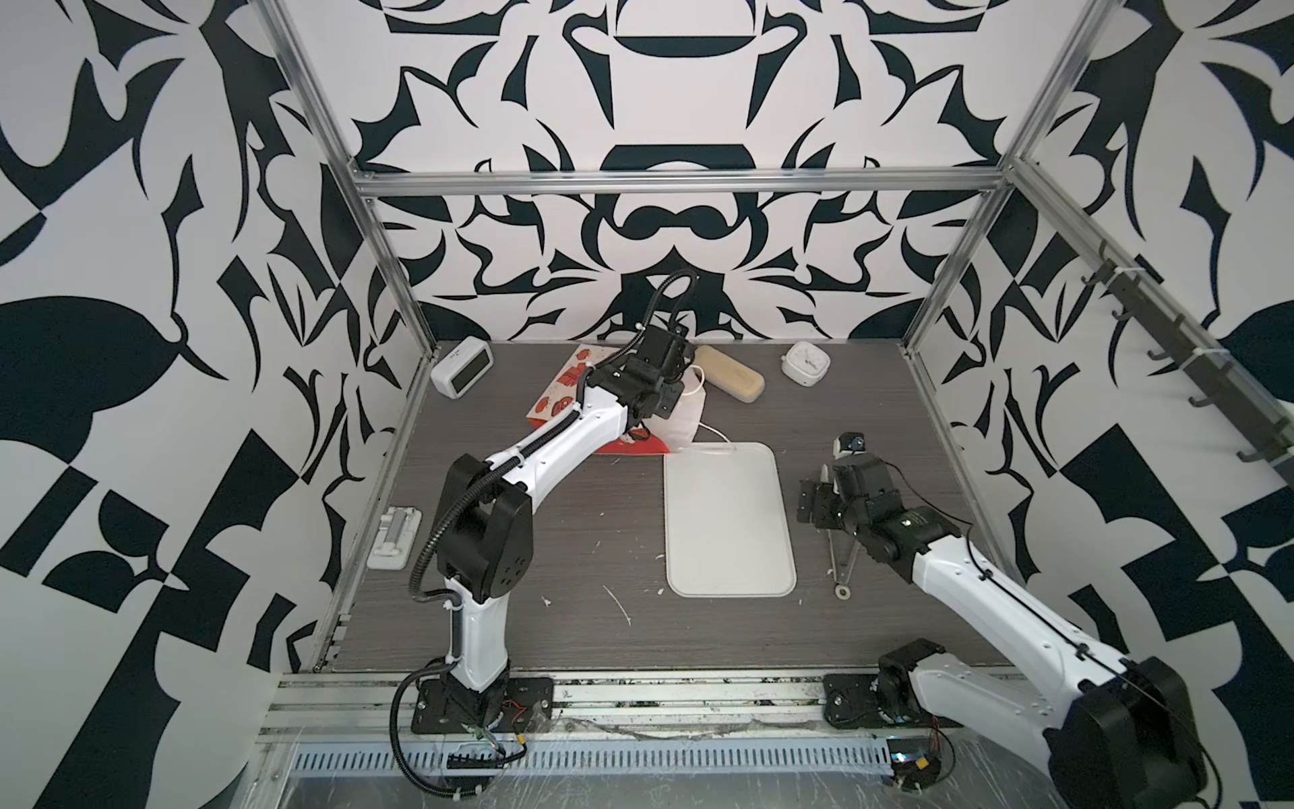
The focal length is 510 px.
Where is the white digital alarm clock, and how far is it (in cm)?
(466, 365), 109.5 cm
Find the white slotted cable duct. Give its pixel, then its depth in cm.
(714, 754), 71.5 cm
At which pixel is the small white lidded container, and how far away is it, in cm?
(806, 363), 114.8 cm
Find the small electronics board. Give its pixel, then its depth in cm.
(915, 763), 71.0 cm
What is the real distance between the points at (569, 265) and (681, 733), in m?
0.889
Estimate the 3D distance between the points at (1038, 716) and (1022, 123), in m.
0.914
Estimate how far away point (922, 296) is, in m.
1.165
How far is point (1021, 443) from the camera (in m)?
0.919
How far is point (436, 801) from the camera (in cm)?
68.2
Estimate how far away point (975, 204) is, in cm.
99.8
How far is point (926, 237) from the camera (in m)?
1.059
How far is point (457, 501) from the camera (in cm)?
50.5
